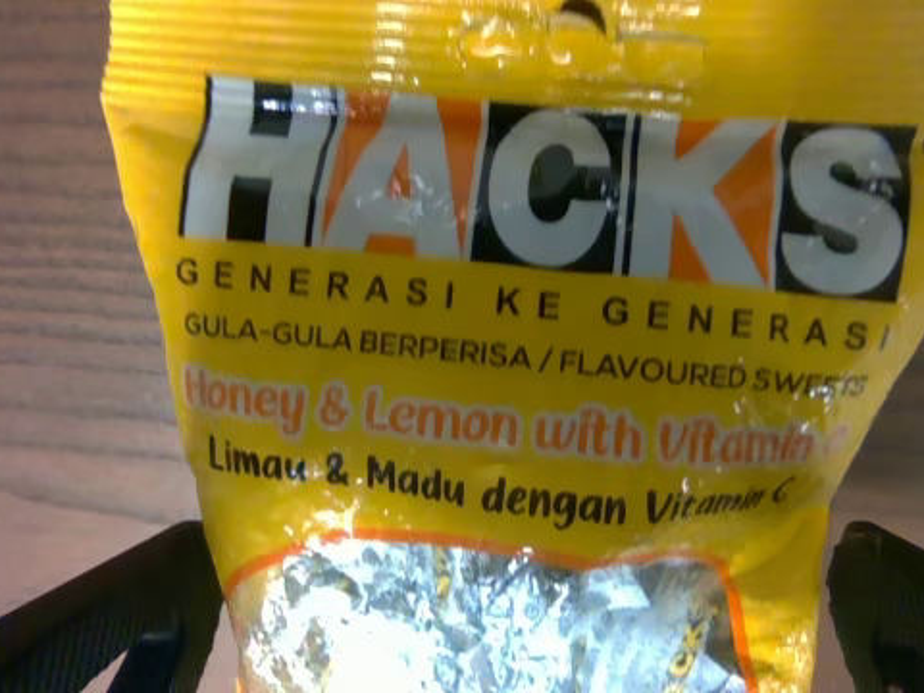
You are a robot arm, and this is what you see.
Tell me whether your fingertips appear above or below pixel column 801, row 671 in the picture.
above

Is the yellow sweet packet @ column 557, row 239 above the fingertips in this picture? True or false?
true

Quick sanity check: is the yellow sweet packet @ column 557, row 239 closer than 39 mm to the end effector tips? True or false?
false

